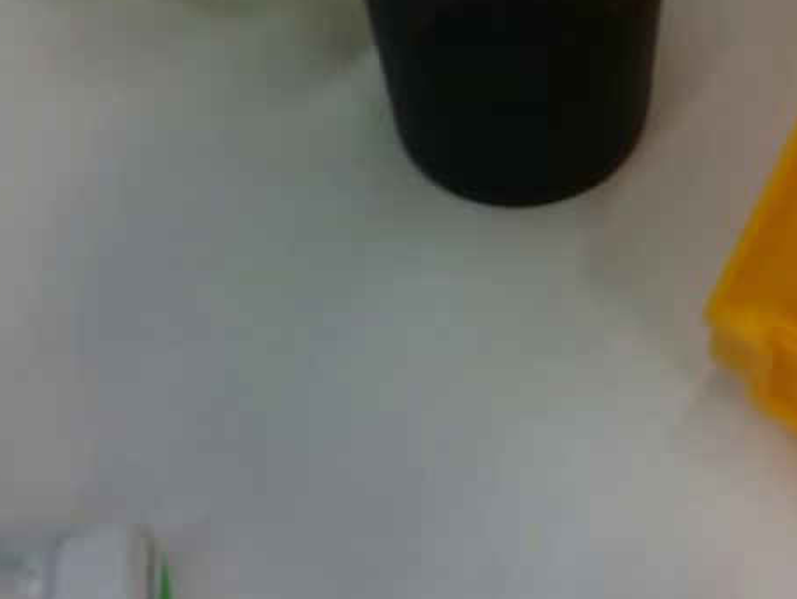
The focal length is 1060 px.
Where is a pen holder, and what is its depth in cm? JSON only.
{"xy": [516, 37], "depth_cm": 25.2}
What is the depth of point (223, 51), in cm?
36.0
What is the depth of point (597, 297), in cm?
30.7
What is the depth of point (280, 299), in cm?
31.8
